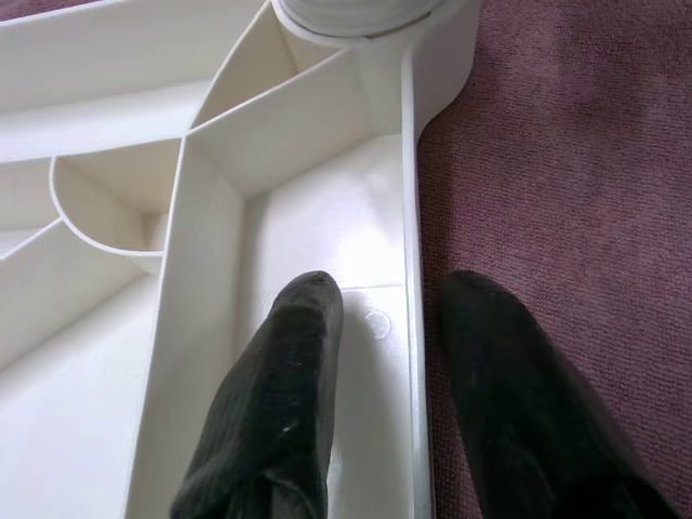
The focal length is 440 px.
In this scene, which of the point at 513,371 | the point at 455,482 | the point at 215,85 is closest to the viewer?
the point at 513,371

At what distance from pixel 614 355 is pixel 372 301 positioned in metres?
0.057

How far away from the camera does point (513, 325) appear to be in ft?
0.234

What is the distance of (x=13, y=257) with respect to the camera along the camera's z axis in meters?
0.123

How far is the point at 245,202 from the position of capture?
14.5 centimetres

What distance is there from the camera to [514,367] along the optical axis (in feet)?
0.209

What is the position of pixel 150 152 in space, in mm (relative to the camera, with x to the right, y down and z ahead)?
(-58, -31, 128)

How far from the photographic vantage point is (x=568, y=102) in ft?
0.414

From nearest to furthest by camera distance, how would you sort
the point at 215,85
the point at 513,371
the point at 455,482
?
the point at 513,371 → the point at 455,482 → the point at 215,85

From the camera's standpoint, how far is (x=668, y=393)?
0.299ft

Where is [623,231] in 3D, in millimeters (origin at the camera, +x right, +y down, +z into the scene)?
(68, -7, 108)

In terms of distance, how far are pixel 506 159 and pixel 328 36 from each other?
0.193 ft

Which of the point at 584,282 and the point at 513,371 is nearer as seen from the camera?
the point at 513,371

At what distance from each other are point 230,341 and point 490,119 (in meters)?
0.099

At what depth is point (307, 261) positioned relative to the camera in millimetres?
129

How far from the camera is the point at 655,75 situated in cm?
12.3

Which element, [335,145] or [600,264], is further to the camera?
[335,145]

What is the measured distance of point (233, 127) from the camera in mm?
121

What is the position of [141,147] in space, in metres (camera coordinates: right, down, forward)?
(-0.060, -0.032, 0.126)

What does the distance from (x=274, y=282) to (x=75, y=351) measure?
0.073m

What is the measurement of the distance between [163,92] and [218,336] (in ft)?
0.368

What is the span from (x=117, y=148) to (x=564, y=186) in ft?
0.408
